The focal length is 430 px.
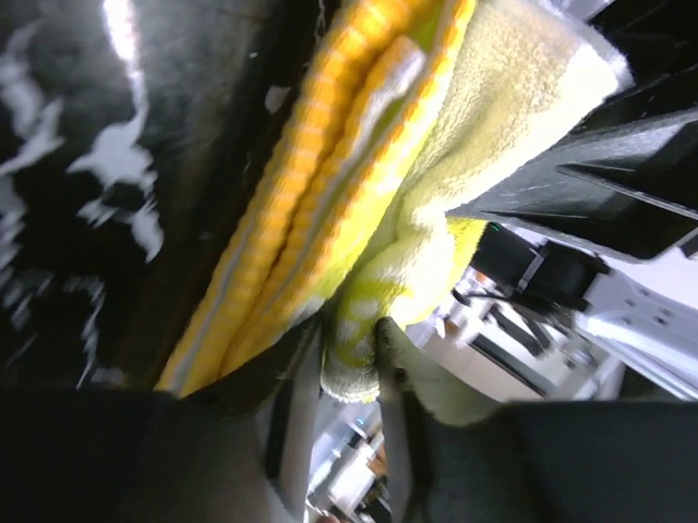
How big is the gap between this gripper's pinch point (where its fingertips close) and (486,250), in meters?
0.39

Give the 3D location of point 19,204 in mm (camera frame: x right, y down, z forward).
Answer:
(-39, -7, 50)

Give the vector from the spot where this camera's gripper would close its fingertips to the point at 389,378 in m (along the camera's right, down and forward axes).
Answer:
(0.011, 0.006, -0.056)

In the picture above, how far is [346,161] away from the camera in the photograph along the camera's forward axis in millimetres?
88

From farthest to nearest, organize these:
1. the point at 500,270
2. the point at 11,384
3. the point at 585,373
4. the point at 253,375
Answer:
the point at 585,373 → the point at 500,270 → the point at 253,375 → the point at 11,384

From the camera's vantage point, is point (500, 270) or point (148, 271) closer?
point (148, 271)

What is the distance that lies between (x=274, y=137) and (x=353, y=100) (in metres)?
0.02

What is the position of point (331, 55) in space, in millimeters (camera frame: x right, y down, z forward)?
(-4, -39, 78)

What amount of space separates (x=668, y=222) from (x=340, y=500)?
1.05 meters

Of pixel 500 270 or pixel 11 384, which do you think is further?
pixel 500 270

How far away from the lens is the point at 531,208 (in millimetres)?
134

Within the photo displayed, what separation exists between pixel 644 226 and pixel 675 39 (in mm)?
56

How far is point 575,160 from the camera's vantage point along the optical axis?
117mm

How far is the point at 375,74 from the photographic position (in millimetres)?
83

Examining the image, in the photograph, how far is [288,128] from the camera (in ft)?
0.27

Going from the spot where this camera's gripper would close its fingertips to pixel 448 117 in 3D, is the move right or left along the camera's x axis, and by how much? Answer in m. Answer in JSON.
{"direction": "right", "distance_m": 0.025}

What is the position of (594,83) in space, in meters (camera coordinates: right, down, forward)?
(0.052, -0.039, 0.090)

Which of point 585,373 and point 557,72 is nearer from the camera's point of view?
point 557,72

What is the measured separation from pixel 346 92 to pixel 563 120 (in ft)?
0.16

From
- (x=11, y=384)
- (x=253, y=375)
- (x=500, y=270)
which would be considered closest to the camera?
(x=11, y=384)

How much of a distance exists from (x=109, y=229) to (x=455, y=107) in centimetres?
7.7

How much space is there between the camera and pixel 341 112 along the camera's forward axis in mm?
85

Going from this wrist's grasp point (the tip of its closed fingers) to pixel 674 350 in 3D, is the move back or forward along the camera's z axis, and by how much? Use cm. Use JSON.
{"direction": "forward", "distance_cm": 24.8}

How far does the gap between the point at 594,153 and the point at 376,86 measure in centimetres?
7.0

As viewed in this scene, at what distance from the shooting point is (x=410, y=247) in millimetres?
116

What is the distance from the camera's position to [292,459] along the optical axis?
9.3 centimetres

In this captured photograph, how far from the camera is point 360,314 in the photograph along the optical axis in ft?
0.39
